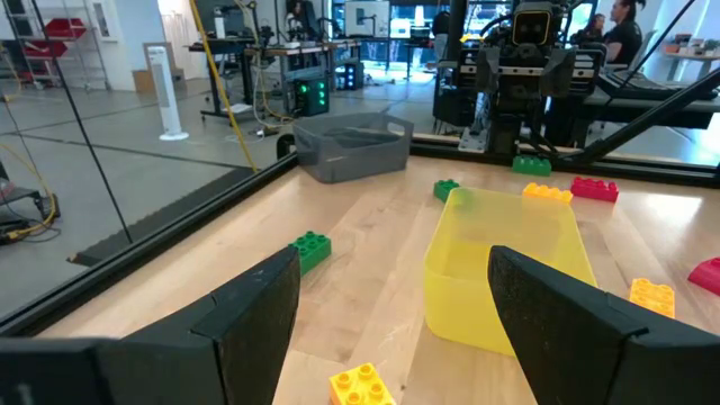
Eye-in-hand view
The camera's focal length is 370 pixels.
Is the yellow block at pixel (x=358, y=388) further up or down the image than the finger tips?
The yellow block at pixel (x=358, y=388) is further down in the image.

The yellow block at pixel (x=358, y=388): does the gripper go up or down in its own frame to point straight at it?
In the gripper frame, pointing straight at the yellow block at pixel (x=358, y=388) requires the gripper to move down.

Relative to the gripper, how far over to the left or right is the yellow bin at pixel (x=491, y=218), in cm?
Just about 13.5 cm to the right.

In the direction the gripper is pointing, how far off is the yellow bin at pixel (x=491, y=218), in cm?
That'd be 28.8 cm.

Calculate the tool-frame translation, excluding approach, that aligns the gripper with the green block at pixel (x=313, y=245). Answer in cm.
To line the gripper up with the green block at pixel (x=313, y=245) in its own frame, it should move 6.4 cm to the left and 11.8 cm down.

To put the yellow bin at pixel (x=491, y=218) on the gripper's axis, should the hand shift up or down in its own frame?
To aim directly at the yellow bin at pixel (x=491, y=218), the end effector must shift, in its own frame, down.

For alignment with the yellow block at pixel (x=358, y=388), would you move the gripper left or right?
Left.

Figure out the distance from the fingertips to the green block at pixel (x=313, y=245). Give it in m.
Around 0.289 m to the green block at pixel (x=313, y=245).

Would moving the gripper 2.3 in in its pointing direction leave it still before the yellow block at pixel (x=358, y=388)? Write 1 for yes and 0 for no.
1

